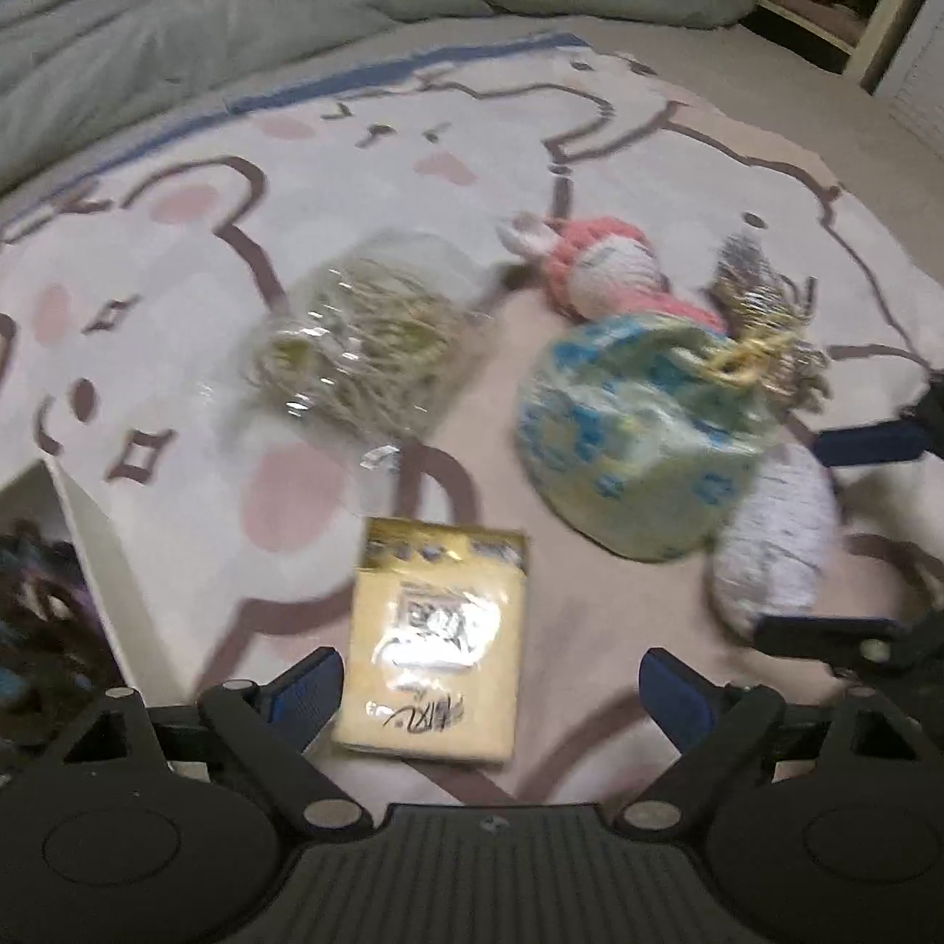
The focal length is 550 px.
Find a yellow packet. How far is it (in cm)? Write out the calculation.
Position in the image: (435, 643)
Endpoints: (421, 755), (445, 525)
Size in the image = √((445 - 421)² + (755 - 525)²) = 231 px
Physical size ≈ 7.0 cm
Distance = focal length · physical size / size in the image = 550 · 7.0 / 231 = 16.7 cm
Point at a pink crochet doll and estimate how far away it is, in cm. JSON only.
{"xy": [600, 266], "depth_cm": 21.9}
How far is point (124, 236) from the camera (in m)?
0.233
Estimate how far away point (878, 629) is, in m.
0.127
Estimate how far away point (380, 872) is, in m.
0.051
